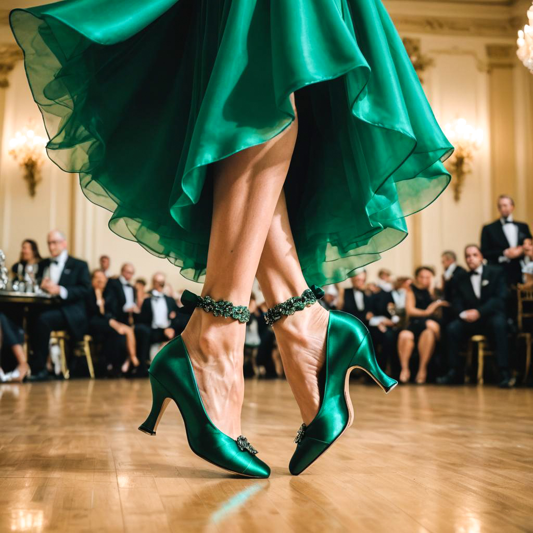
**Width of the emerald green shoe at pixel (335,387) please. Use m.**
About 0.087 m.

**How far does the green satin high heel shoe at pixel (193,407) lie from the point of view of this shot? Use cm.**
About 132.8 cm.

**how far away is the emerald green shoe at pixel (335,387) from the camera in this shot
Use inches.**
About 53.4 in.

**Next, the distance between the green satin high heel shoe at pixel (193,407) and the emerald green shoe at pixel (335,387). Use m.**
About 0.189 m.

